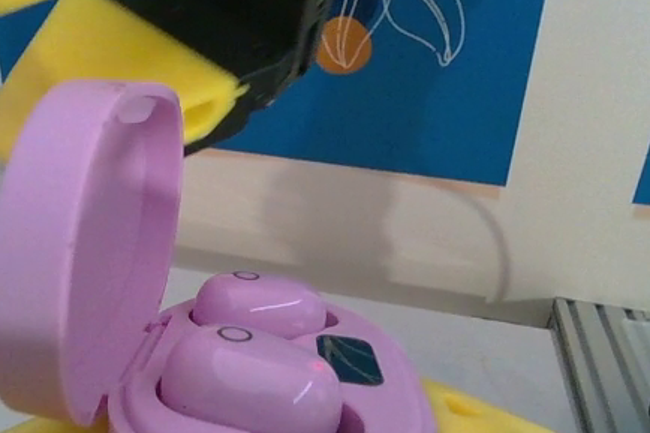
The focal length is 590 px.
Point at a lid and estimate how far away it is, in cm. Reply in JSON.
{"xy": [65, 203], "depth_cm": 5.2}
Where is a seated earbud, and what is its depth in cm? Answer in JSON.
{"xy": [249, 381], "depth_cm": 6.1}
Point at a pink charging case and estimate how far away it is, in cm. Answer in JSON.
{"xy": [48, 246], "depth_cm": 5.1}
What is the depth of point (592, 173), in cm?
60.1
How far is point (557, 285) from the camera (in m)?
0.66
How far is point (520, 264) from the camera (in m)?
0.66
